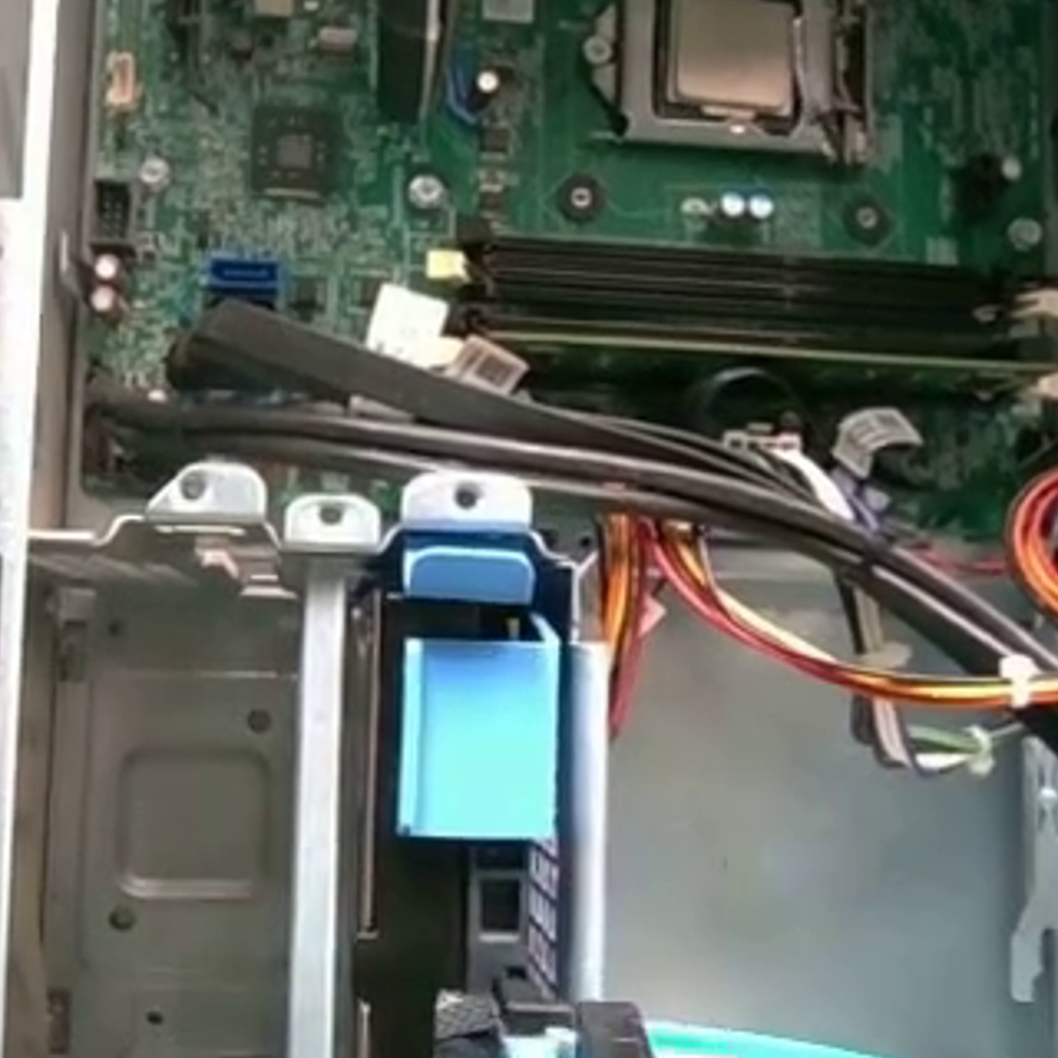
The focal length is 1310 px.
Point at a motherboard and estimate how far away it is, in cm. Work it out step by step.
Pixel: (619, 44)
Edges: (97, 130), (1043, 130)
Size in the image = 1043 - 97 = 946 px
Actual size ≈ 24.3 cm
Depth = focal length * actual size / size in the image = 1310 * 24.3 / 946 = 33.7 cm
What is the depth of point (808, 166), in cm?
33.3
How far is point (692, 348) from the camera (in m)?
0.29
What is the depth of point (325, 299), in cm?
31.5
